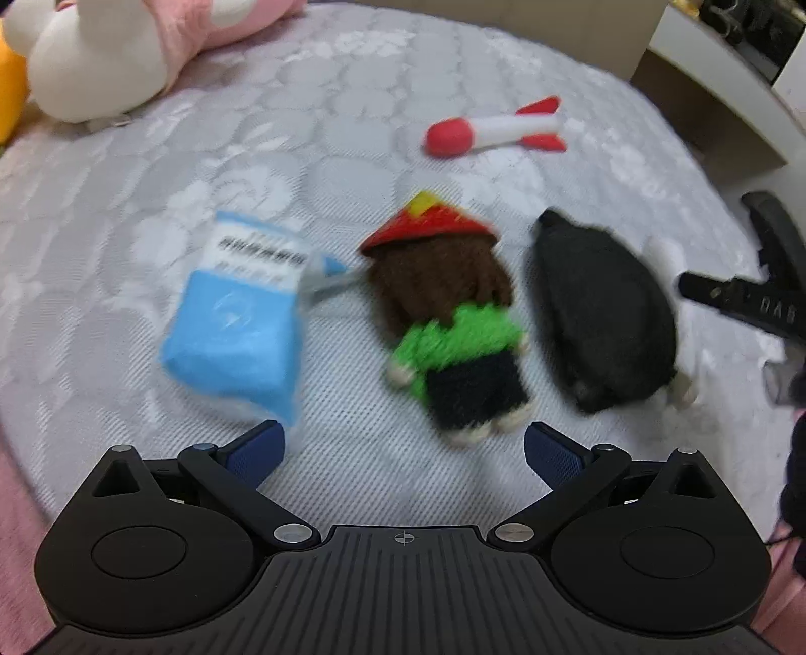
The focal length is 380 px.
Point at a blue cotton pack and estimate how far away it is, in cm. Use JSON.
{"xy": [233, 344], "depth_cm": 15.5}
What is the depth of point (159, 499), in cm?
6.2
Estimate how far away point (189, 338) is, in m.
0.149
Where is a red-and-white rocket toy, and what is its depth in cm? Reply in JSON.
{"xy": [533, 126], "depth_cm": 32.0}
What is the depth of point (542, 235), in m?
0.255
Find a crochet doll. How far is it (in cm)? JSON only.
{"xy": [441, 282], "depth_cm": 18.2}
